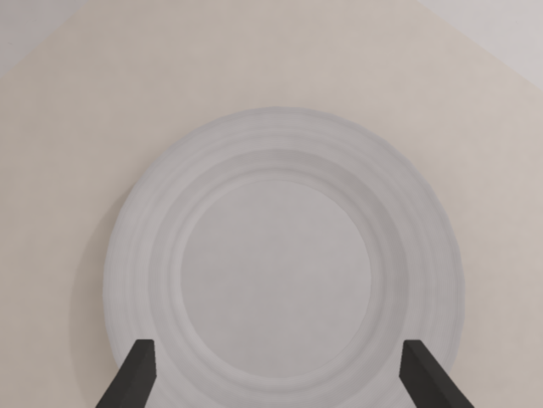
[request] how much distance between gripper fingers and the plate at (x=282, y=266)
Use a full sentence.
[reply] The gap from the gripper tips to the plate at (x=282, y=266) is around 10.0 centimetres.
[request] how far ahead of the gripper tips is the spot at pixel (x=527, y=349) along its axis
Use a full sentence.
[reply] Moving straight along its axis, the tool tip reaches the level of the spot at pixel (x=527, y=349) after 5.9 centimetres.
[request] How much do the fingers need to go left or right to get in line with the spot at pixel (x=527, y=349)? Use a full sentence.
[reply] In the left-right direction, the spot at pixel (x=527, y=349) is displaced from the claw by 15.1 centimetres to the right.
